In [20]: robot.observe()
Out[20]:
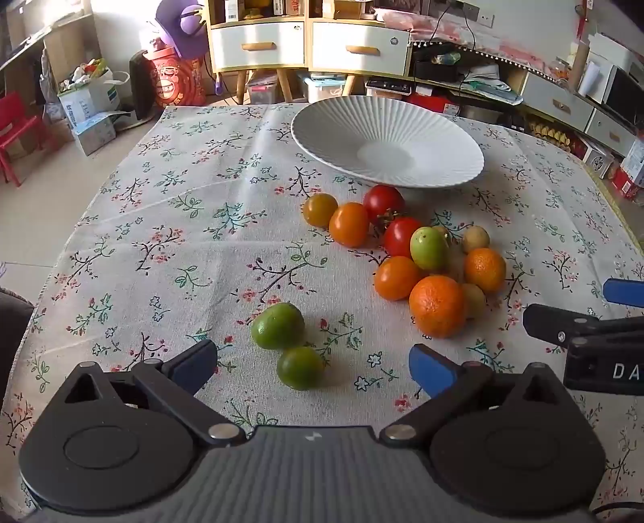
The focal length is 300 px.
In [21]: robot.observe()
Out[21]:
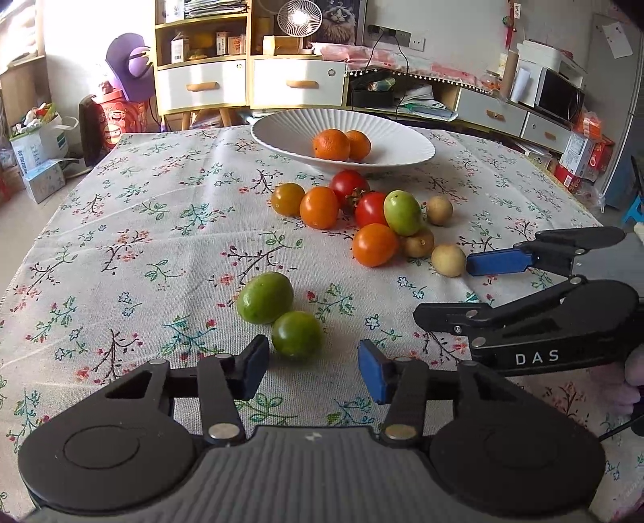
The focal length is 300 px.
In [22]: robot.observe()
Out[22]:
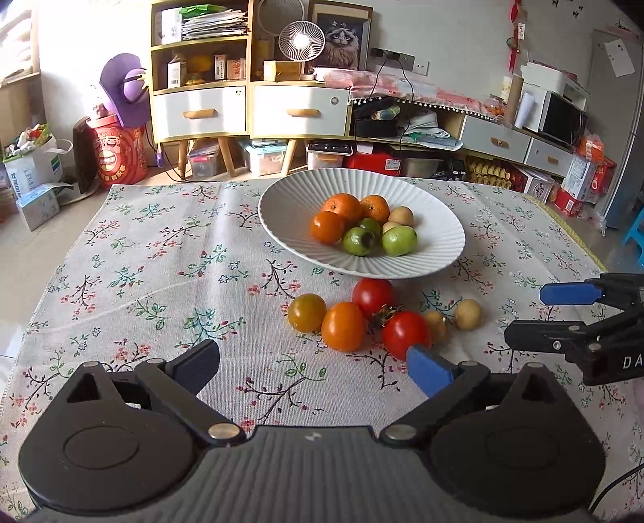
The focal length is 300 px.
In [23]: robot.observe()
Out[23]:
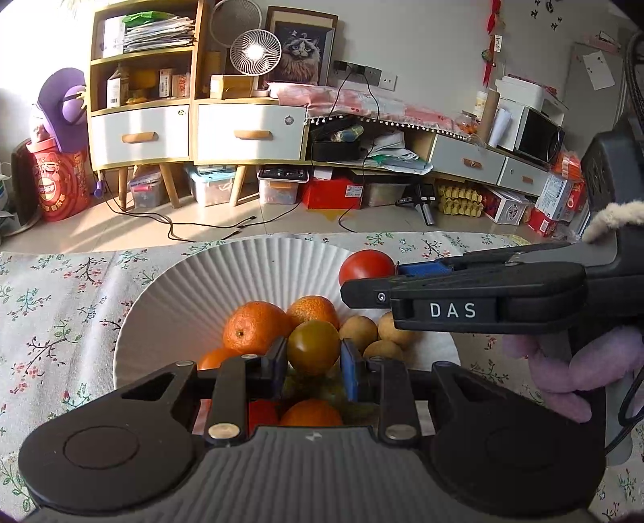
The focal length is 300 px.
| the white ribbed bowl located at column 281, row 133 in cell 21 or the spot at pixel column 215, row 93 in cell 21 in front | the white ribbed bowl located at column 281, row 133 in cell 21 |
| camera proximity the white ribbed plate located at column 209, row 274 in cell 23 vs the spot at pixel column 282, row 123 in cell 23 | the white ribbed plate located at column 209, row 274 in cell 23 |
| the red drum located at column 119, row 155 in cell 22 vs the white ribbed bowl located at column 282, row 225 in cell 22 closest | the white ribbed bowl |
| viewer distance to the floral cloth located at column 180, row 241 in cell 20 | 24.9 cm |
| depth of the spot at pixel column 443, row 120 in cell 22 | 117.5 cm |
